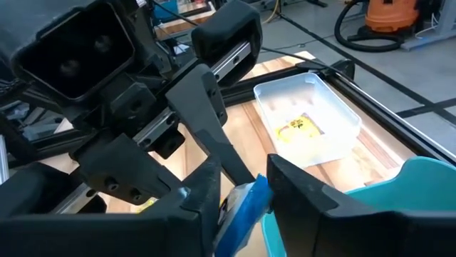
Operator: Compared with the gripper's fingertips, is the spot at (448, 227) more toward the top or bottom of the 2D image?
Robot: Bottom.
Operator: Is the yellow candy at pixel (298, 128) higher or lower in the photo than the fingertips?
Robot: Higher.
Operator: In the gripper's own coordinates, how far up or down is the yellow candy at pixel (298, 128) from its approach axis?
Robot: Down 0.094 m.
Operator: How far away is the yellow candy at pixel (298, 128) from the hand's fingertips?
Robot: Roughly 0.334 m.
